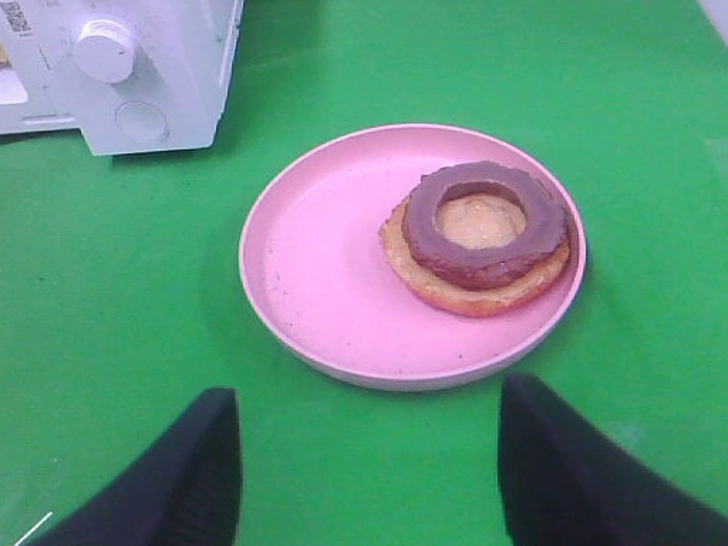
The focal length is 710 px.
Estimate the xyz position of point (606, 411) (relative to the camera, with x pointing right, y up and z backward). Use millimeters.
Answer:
(134, -76, -400)

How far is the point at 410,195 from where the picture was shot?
1.475 feet

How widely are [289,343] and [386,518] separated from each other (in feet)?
0.347

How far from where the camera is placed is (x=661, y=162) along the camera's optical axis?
0.511 m

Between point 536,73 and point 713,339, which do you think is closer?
point 713,339

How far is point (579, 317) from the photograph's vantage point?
437 millimetres

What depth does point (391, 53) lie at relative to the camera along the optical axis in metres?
0.613

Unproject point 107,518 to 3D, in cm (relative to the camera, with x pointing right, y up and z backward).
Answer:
(-2.8, -2.6, -7.8)

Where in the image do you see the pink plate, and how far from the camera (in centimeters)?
(313, 258), 46.8 centimeters

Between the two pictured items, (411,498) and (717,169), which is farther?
(717,169)

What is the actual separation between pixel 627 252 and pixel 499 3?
0.301m

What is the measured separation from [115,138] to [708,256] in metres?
0.410

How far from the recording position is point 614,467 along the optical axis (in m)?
0.089

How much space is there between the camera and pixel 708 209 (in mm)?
482

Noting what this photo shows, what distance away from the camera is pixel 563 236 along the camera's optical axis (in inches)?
16.80

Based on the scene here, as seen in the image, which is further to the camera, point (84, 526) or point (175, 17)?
point (175, 17)

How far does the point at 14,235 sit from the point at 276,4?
327 mm

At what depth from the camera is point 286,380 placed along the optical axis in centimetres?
42.4
